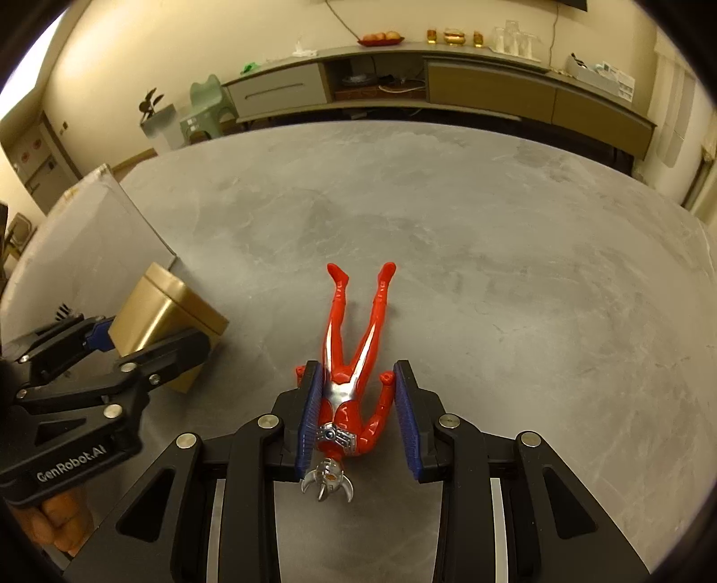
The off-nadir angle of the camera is 34 degrees.
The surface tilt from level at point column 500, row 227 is 0 degrees.
